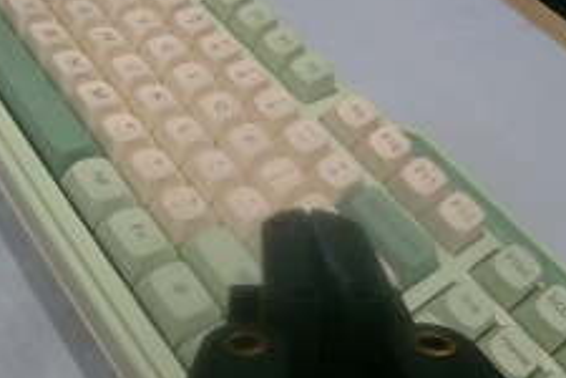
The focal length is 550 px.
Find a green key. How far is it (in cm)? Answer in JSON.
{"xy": [403, 243], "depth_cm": 18.4}
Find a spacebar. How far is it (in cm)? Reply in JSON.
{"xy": [46, 122], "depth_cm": 18.5}
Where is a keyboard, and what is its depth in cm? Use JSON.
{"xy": [164, 122], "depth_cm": 19.9}
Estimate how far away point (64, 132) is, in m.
0.184
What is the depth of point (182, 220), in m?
0.171
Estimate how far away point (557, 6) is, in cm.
165.4
